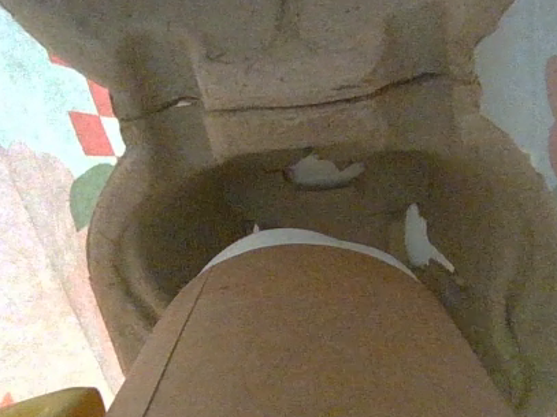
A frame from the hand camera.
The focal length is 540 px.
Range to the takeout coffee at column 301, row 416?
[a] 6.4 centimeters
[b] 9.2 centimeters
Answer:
a
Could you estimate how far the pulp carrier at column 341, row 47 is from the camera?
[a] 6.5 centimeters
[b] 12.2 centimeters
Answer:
b
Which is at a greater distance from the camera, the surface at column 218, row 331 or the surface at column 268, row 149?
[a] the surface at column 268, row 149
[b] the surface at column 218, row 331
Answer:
a
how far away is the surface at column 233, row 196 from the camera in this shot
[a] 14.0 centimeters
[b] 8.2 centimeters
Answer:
a
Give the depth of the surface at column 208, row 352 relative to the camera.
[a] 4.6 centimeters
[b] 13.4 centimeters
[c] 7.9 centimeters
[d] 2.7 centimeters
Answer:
c
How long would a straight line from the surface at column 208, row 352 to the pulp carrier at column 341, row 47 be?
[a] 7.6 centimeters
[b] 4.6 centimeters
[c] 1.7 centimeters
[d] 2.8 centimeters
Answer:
a
